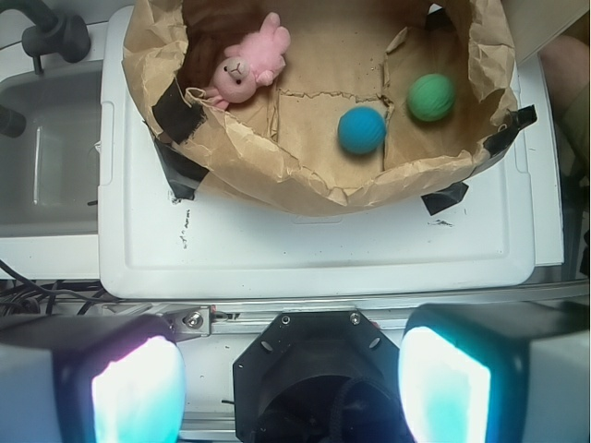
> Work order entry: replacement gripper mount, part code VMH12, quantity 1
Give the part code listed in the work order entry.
VMH12
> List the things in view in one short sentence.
In view are a paper bag holding a pink plush toy, a blue ball and a green ball, plus a white lid, a grey sink, a dark faucet, some cables and a gripper.
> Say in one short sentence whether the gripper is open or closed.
The gripper is open, with a wide gap between its two fingers.
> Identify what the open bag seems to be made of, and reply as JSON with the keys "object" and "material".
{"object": "open bag", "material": "brown paper"}
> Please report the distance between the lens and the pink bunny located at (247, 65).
259 mm
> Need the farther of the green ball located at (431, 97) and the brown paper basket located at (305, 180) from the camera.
the green ball
